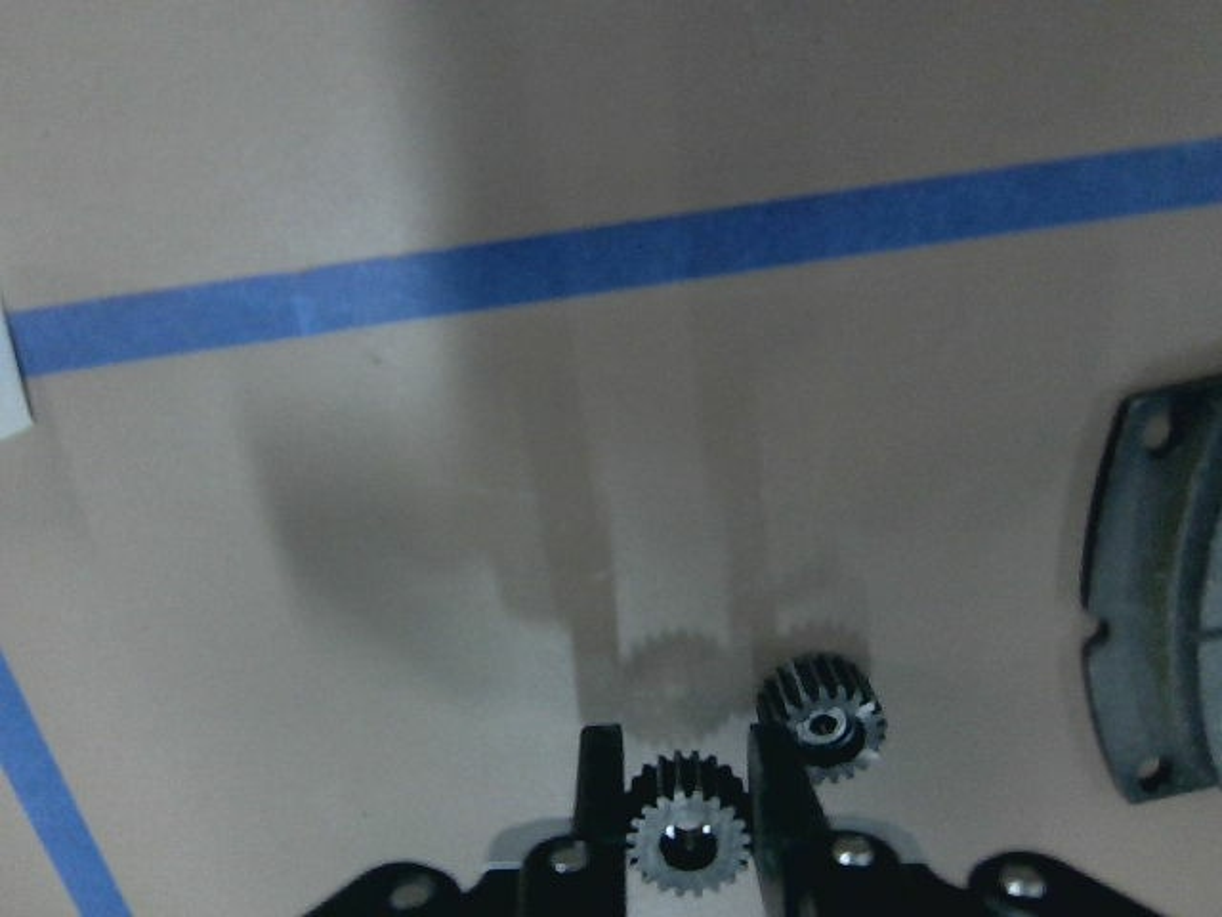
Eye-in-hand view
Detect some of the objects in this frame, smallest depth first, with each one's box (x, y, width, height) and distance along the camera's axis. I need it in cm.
1. blue tape strip: [10, 138, 1212, 238], 13.3 cm
2. white plastic piece: [0, 304, 32, 135], 13.3 cm
3. dark metal bracket: [1083, 378, 139, 424], 15.3 cm
4. blue tape strip: [0, 653, 130, 264], 16.1 cm

